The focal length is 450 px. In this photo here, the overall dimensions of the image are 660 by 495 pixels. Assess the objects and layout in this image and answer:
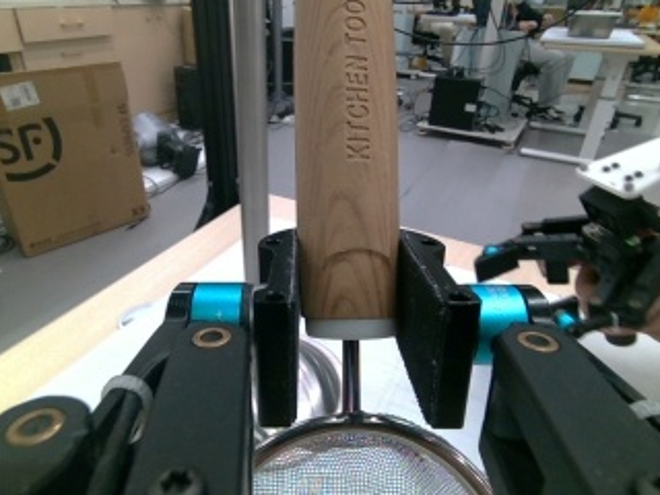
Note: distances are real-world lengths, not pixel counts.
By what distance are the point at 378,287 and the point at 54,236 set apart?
1950 mm

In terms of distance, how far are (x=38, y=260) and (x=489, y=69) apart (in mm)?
3117

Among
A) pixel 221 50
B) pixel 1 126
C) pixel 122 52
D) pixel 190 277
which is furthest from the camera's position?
pixel 122 52

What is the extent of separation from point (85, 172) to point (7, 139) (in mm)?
293

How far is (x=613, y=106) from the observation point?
9.442 feet

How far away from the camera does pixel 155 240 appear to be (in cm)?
183.6

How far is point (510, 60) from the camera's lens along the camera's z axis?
10.957 feet

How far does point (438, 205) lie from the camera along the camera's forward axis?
2351mm

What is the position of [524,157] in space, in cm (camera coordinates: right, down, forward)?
(130.6, -60.4, 308.4)

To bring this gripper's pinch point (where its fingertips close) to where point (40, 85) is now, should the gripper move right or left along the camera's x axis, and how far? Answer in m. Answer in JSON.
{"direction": "left", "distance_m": 0.992}

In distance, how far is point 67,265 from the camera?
1.64 meters

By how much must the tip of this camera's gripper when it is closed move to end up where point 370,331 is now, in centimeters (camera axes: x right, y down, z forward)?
(0.6, 1.1, -1.6)

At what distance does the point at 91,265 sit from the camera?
5.402 feet

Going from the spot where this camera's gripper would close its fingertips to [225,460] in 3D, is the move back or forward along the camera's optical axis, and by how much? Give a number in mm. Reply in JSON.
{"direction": "back", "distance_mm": 68}

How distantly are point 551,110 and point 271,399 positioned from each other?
4.47m

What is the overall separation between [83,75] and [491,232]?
181.7 cm

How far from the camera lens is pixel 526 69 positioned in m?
3.66

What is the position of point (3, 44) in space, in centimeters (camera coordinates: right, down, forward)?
(-161.4, -100.4, 210.0)

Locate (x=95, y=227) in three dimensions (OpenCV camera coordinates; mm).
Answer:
(-988, -83, 1827)

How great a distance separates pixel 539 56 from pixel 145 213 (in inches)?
130.09

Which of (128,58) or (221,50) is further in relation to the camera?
(128,58)

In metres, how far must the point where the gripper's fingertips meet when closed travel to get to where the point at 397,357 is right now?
0.33

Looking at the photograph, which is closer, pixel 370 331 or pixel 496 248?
pixel 370 331

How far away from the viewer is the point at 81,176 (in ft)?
5.56

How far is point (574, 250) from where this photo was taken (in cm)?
36.8

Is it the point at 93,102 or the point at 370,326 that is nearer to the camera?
the point at 370,326

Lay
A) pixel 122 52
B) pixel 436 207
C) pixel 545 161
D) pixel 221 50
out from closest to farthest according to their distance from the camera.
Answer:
pixel 221 50, pixel 436 207, pixel 122 52, pixel 545 161
